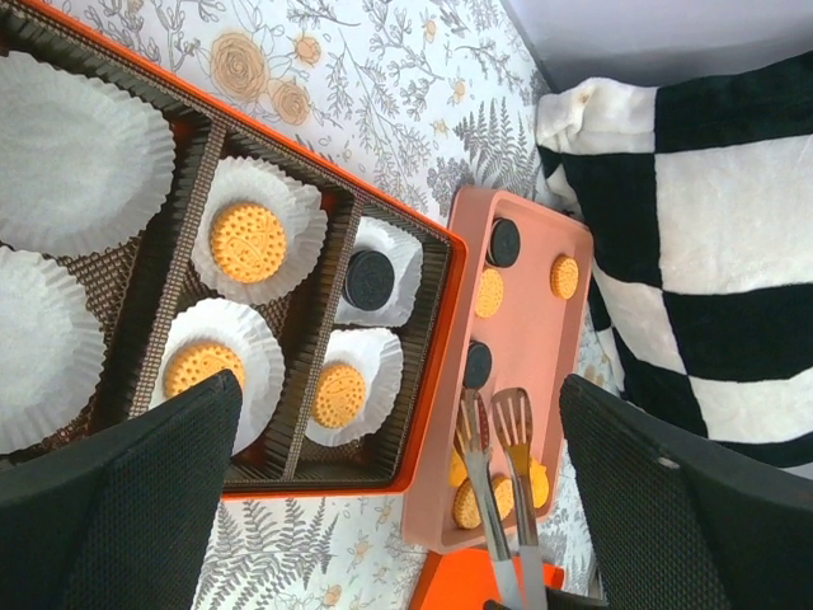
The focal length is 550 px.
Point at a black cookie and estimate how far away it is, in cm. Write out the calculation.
Location: (371, 273)
Endpoints: (364, 310), (375, 250)
Size in pixels = √((375 - 364)² + (310 - 250)²) = 61 px
Physical size ≈ 4.6 cm
Depth = focal length × physical size / size in pixels = 550 × 4.6 / 61 = 41.5 cm
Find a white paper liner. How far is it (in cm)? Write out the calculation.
Location: (60, 149)
Endpoints: (26, 250), (87, 78)
Size in pixels = √((87 - 26)² + (250 - 78)²) = 182 px
Physical size ≈ 8.6 cm
Depth = focal length × physical size / size in pixels = 550 × 8.6 / 182 = 26.0 cm
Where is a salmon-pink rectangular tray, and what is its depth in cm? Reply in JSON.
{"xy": [531, 333], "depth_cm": 59.7}
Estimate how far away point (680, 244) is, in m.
0.543
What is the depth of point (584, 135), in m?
0.563
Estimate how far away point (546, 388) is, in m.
0.638
